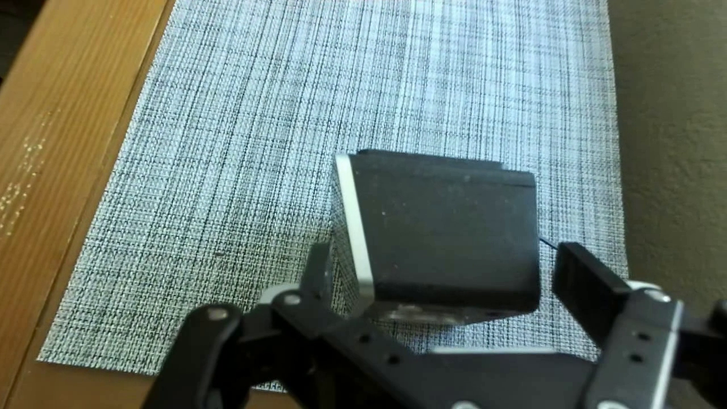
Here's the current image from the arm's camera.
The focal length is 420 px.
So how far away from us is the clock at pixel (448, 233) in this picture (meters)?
0.162 m or so.

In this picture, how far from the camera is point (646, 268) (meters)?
That's 0.266 m.

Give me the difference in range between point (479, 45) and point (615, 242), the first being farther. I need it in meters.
Just about 0.045 m.

